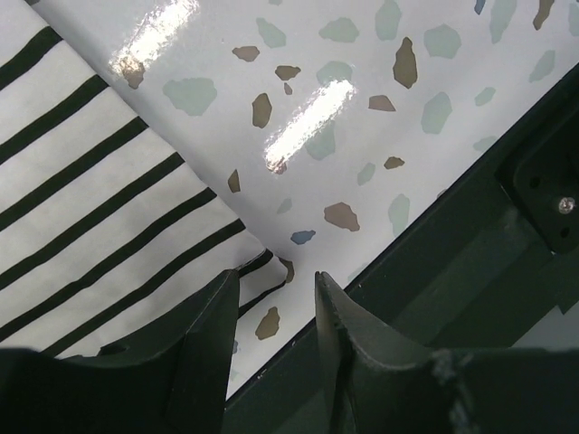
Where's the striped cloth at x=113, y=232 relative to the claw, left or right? left
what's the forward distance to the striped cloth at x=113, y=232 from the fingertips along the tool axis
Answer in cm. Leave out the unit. 1.5
